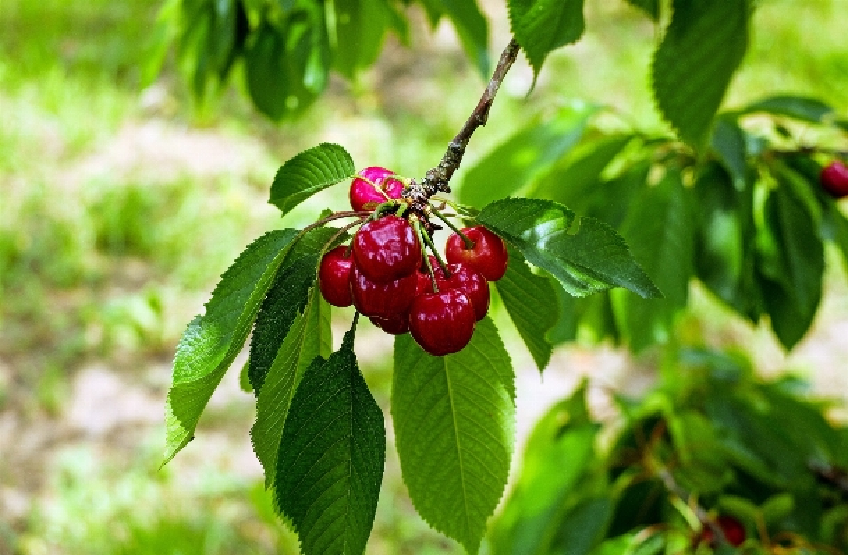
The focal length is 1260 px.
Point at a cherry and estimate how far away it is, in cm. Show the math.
Pixel: (382, 294)
Endpoints: (351, 291), (414, 296)
Size in pixels = sqrt((414 - 351)^2 + (296 - 291)^2) = 63 px
Real size ≈ 2.1 cm
Distance from the camera = focal length * real size / size in pixels = 1260 * 2.1 / 63 = 42.0 cm
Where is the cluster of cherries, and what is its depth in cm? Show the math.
Pixel: (410, 273)
Endpoints: (354, 237), (485, 315)
Size in pixels = sqrt((485 - 354)^2 + (315 - 237)^2) = 152 px
Real size ≈ 5.1 cm
Distance from the camera = focal length * real size / size in pixels = 1260 * 5.1 / 152 = 42.3 cm
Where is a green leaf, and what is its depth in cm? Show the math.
Pixel: (219, 335)
Endpoints: (163, 463), (277, 230)
Size in pixels = sqrt((277 - 163)^2 + (463 - 230)^2) = 259 px
Real size ≈ 8.6 cm
Distance from the camera = focal length * real size / size in pixels = 1260 * 8.6 / 259 = 41.8 cm
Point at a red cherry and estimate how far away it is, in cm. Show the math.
Pixel: (442, 322)
Endpoints: (414, 338), (471, 305)
Size in pixels = sqrt((471 - 414)^2 + (338 - 305)^2) = 66 px
Real size ≈ 2.2 cm
Distance from the camera = focal length * real size / size in pixels = 1260 * 2.2 / 66 = 42.0 cm
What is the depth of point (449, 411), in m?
0.49
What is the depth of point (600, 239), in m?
0.42
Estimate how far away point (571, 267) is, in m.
0.42
